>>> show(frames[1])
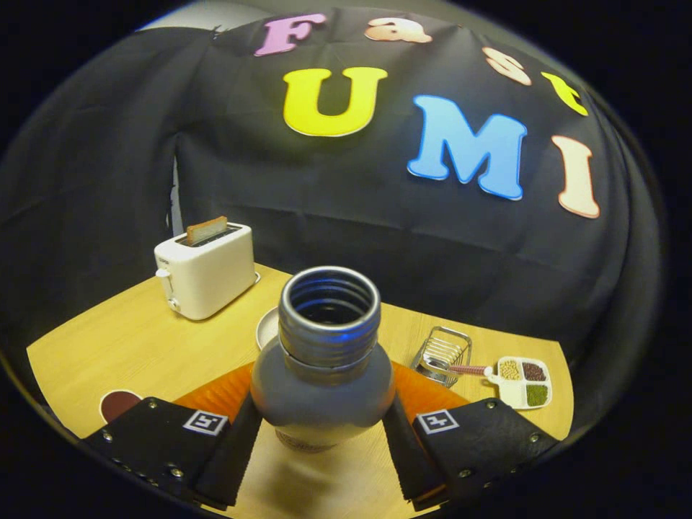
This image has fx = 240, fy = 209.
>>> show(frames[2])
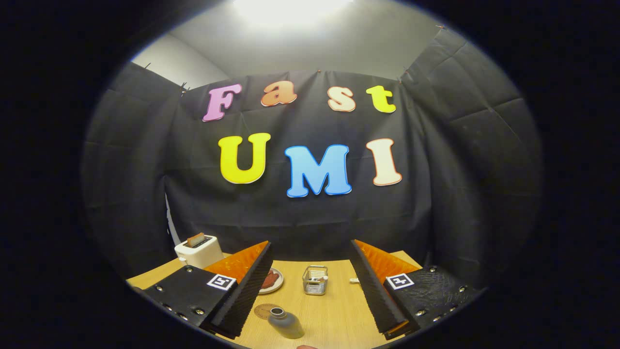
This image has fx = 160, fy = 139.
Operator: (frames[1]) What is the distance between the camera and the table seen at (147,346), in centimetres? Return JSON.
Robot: {"value_cm": 28.9}
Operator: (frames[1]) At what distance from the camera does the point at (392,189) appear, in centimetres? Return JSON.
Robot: {"value_cm": 56.3}
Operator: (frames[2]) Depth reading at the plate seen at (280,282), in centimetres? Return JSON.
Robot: {"value_cm": 41.2}
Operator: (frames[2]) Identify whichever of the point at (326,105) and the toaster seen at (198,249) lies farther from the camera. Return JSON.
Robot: {"value": "point at (326,105)"}
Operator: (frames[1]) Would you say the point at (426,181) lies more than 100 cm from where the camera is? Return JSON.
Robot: {"value": false}
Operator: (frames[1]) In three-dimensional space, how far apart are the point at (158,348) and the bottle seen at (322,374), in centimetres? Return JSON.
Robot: {"value_cm": 41.4}
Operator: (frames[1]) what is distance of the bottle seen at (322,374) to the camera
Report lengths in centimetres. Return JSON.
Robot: {"value_cm": 7.1}
